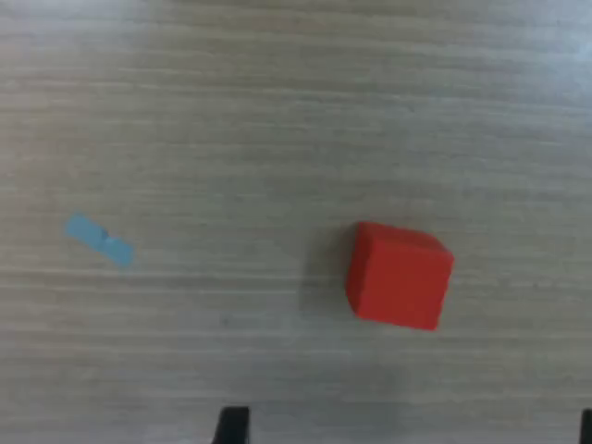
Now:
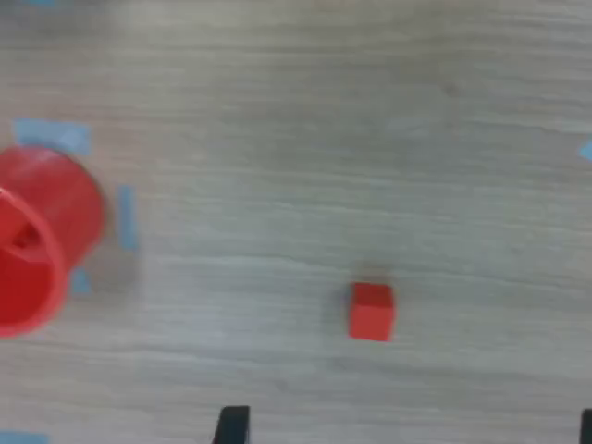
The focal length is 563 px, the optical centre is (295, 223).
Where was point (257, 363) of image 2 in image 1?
out of view
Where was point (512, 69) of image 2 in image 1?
out of view
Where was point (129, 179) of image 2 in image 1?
out of view
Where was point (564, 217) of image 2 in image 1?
out of view
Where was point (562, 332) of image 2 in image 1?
out of view
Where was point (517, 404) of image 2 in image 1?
out of view
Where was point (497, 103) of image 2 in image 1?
out of view
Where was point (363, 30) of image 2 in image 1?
out of view
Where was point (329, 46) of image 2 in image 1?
out of view
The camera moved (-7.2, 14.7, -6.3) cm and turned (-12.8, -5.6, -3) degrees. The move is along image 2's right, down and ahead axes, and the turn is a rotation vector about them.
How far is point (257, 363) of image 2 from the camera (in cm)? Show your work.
Same point in image 1: out of view, so can't triangulate
Estimated depth ~ 39.4 cm
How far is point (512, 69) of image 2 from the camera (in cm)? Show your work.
Same point in image 1: out of view, so can't triangulate
Estimated depth ~ 29.9 cm
